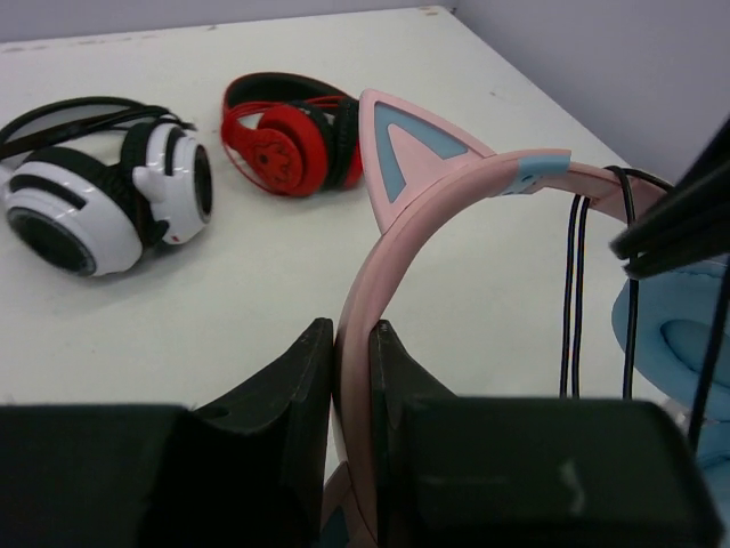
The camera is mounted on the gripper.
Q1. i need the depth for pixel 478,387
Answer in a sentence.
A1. It's 0.383m away.

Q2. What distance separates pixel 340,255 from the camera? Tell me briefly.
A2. 0.428m, roughly.

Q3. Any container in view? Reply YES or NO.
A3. NO.

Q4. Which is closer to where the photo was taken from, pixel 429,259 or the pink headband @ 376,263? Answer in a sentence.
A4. The nearer one is the pink headband @ 376,263.

